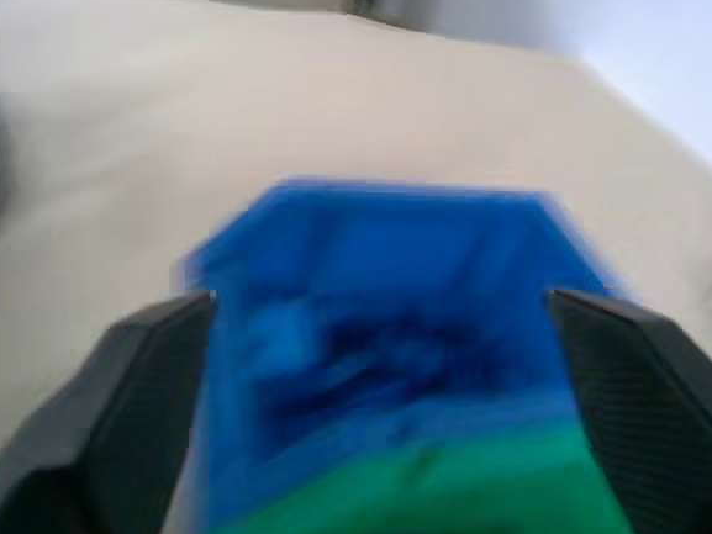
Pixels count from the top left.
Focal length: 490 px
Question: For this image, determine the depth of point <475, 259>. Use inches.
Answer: 10.2 inches

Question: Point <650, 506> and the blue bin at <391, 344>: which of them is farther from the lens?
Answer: the blue bin at <391, 344>

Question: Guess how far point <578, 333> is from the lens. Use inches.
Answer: 3.5 inches

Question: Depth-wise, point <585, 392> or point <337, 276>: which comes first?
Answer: point <585, 392>

